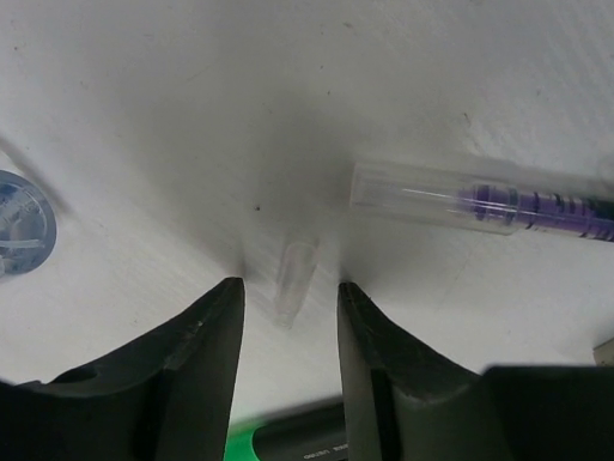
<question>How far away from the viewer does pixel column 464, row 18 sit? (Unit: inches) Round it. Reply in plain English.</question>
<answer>From the viewpoint of this photo, pixel column 464, row 18 is 4 inches away.</answer>
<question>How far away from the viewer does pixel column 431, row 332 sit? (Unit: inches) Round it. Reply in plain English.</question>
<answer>From the viewpoint of this photo, pixel column 431, row 332 is 6 inches away.</answer>
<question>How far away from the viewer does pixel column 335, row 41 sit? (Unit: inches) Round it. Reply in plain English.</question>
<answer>From the viewpoint of this photo, pixel column 335, row 41 is 4 inches away.</answer>
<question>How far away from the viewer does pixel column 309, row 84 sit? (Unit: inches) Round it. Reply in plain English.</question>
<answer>From the viewpoint of this photo, pixel column 309, row 84 is 4 inches away.</answer>
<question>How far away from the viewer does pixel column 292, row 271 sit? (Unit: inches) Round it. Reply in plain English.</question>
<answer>From the viewpoint of this photo, pixel column 292, row 271 is 6 inches away.</answer>
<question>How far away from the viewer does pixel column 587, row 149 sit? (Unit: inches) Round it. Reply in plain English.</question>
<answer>From the viewpoint of this photo, pixel column 587, row 149 is 4 inches away.</answer>
